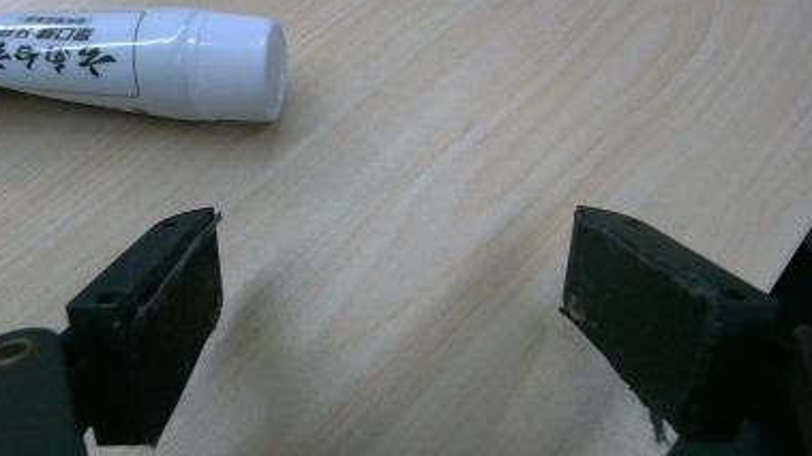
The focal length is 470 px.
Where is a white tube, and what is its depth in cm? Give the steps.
Pixel: (189, 65)
Edge pixels: (93, 103), (96, 11)
Apparent size = √((96 − 93)² + (103 − 11)²) = 92 px
Physical size ≈ 2.3 cm
Distance = focal length × physical size / apparent size = 470 × 2.3 / 92 = 11.8 cm
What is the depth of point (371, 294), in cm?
11.2
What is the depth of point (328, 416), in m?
0.101
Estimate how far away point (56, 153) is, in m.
0.130
